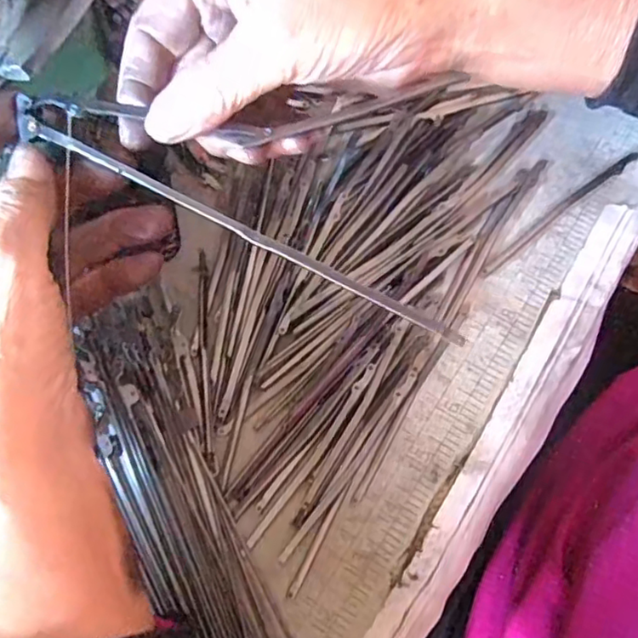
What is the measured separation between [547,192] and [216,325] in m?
0.167

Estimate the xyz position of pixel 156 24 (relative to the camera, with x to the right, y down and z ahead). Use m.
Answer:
(-0.057, -0.102, 0.224)

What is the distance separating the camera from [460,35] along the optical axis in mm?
226

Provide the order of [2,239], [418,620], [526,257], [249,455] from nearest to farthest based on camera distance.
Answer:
[2,239]
[418,620]
[249,455]
[526,257]

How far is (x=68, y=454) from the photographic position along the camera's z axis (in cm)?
17.5

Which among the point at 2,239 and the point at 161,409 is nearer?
the point at 2,239

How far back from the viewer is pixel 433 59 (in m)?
0.238

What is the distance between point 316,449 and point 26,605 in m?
0.123

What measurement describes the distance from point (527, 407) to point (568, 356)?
0.030 meters

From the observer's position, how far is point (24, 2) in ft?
0.695

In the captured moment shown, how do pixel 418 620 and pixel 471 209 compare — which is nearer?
pixel 418 620

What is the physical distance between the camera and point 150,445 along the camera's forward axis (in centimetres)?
25.2

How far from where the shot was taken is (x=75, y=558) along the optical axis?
6.34 inches

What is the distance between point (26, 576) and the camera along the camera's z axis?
0.513 ft

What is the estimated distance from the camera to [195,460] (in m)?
0.250

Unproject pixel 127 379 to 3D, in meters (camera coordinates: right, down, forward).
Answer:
(-0.083, 0.028, 0.260)

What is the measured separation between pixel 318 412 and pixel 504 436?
0.080 m

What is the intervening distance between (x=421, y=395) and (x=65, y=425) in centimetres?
14.5

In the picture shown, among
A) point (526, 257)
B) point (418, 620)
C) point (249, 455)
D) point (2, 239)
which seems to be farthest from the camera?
point (526, 257)

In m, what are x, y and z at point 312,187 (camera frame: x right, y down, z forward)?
(-0.003, -0.059, 0.282)

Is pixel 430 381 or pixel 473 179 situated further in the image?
pixel 473 179

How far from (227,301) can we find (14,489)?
0.131 m

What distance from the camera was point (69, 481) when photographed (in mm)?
170
